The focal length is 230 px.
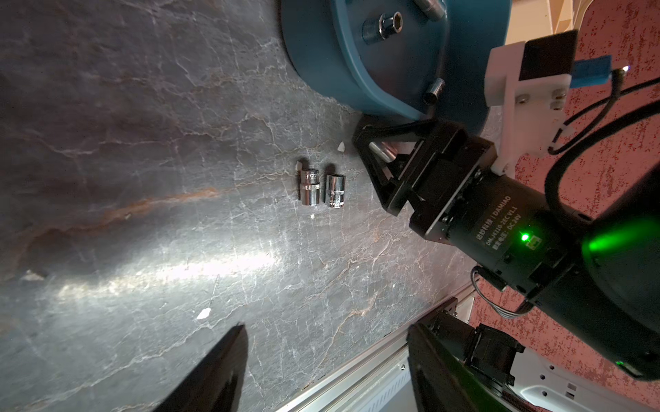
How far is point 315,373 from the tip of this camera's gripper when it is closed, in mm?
195

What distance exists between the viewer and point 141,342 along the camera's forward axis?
0.13 meters

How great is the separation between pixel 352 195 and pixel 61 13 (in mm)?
201

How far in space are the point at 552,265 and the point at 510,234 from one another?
0.88 inches

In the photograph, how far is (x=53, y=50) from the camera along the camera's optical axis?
0.299 feet

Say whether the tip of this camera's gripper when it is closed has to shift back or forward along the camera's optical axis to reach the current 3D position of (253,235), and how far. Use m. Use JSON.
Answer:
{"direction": "forward", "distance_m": 0.071}

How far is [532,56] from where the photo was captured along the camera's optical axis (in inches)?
5.75

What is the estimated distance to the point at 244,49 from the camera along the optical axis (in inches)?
5.43

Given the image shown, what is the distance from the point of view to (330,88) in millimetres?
150

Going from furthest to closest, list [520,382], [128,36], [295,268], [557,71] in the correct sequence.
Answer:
[520,382], [295,268], [557,71], [128,36]

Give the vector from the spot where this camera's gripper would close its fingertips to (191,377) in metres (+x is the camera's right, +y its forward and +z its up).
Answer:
(-0.040, -0.027, 0.003)

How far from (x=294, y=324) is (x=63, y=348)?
0.479 ft

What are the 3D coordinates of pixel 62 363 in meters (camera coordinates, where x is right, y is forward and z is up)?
(-0.128, 0.111, -0.072)

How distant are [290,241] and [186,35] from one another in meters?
0.14

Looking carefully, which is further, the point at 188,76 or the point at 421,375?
the point at 188,76

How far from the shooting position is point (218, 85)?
5.22 inches

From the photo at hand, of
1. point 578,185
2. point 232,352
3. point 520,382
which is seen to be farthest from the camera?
point 578,185

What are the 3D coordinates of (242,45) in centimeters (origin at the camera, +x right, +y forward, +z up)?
(-5.0, 13.7, 8.8)

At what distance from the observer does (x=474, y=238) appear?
14.5 centimetres

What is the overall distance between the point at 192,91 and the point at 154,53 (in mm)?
21

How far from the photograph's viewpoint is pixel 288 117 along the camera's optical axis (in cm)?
16.7

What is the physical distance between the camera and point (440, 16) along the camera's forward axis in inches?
9.63

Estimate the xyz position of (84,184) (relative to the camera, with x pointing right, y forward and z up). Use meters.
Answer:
(-0.109, 0.104, 0.008)

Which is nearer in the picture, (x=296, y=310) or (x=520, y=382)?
(x=296, y=310)

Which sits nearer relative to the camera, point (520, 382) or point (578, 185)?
point (520, 382)

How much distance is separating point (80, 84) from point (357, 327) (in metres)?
0.30

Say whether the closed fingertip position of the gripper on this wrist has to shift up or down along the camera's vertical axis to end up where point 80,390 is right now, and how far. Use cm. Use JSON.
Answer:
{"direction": "down", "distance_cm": 3.9}
